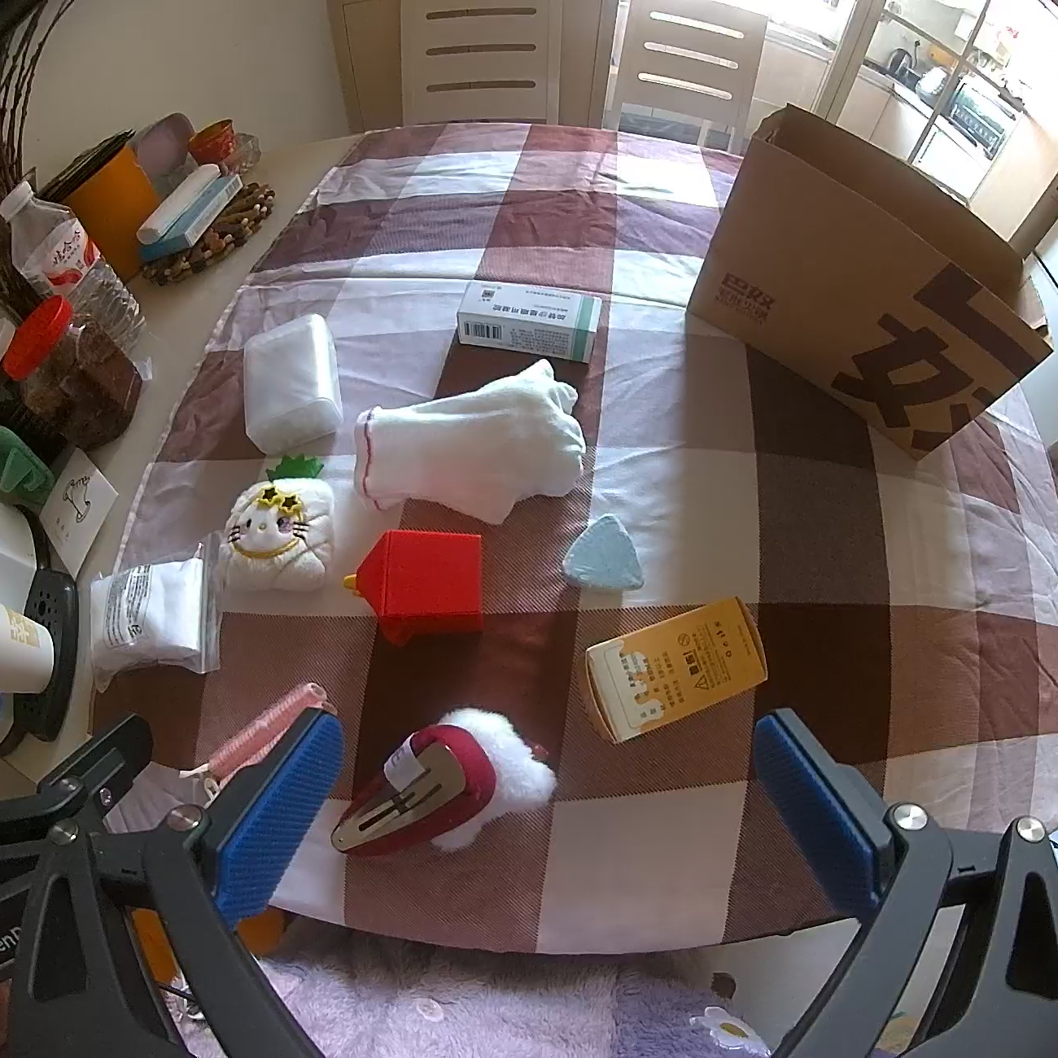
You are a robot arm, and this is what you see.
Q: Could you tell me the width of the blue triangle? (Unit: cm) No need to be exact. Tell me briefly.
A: 4 centimetres, roughly.
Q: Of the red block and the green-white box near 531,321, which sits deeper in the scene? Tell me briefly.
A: Farther: the green-white box
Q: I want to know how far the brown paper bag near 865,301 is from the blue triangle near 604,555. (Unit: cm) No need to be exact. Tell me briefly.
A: Looks like 23 centimetres.
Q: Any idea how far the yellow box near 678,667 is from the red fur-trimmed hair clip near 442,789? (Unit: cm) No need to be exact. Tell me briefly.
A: It's about 12 centimetres.
